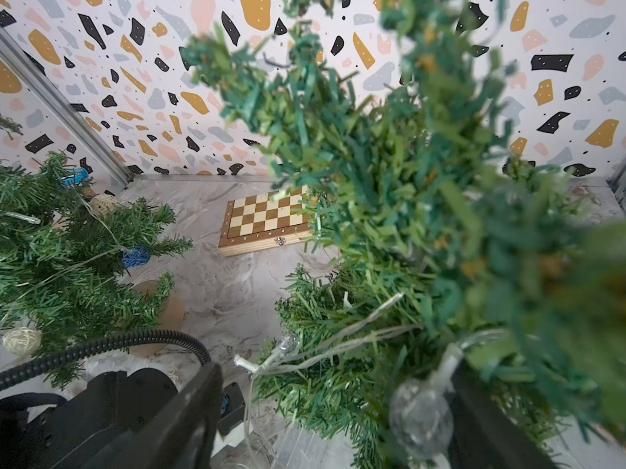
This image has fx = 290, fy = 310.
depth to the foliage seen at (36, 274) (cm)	32.1
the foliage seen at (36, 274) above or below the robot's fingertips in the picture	above
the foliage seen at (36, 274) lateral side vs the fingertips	left
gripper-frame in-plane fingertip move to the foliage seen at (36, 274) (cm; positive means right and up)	-33.2, -11.3
